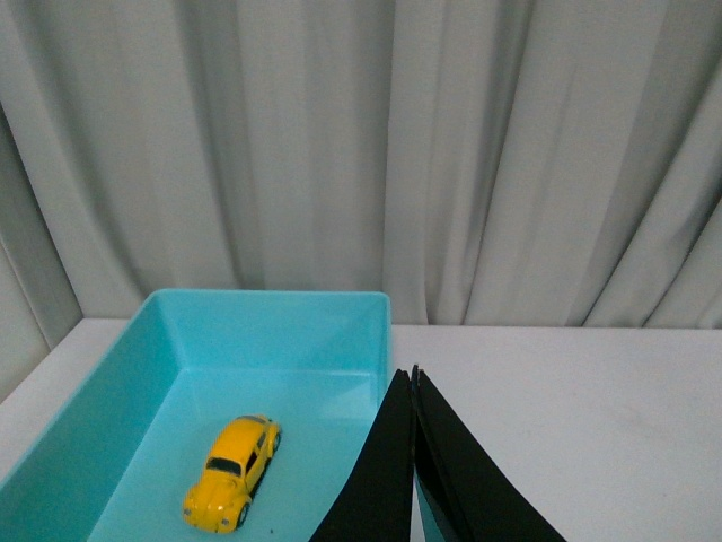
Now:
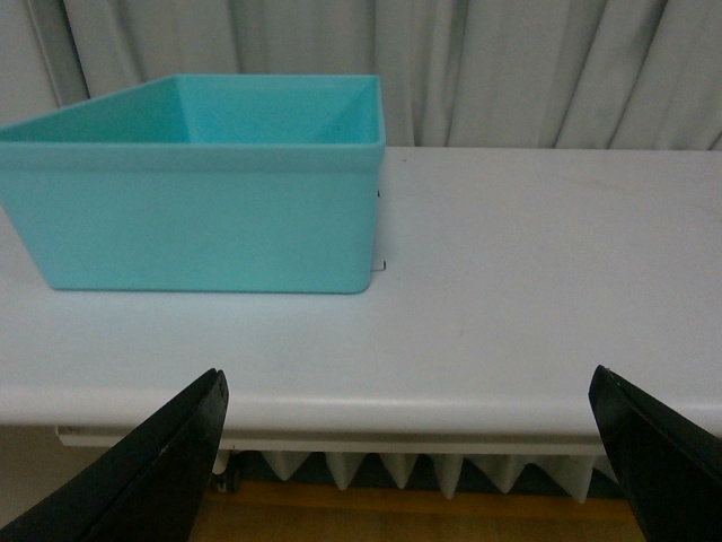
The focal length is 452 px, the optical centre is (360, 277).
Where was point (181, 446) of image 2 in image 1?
on the gripper
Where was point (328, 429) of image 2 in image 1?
out of view
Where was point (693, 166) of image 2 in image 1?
out of view
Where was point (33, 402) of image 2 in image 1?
out of view
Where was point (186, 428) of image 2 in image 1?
on the gripper
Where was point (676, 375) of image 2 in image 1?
out of view
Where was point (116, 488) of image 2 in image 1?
on the gripper
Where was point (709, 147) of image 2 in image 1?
out of view
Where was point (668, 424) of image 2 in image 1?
on the gripper
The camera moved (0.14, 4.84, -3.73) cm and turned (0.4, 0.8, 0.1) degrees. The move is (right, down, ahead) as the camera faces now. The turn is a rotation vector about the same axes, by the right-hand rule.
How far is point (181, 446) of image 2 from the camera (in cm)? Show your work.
Same point in image 1: it moves with the camera, so can't triangulate
Estimated depth ≈ 7.9 cm
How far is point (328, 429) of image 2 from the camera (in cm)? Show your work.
Same point in image 1: out of view, so can't triangulate
Estimated depth ≈ 25.9 cm
